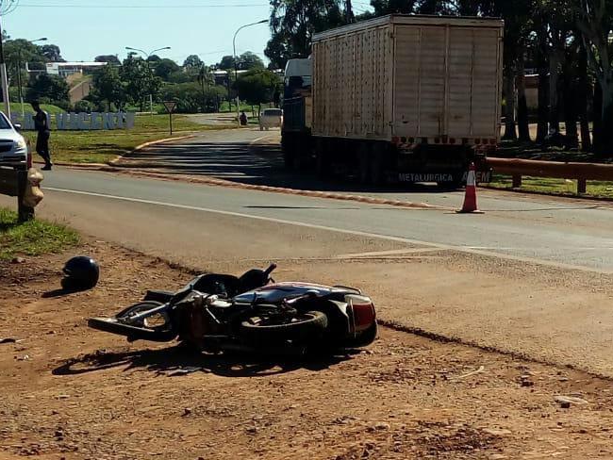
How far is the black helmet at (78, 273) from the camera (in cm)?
1074.2
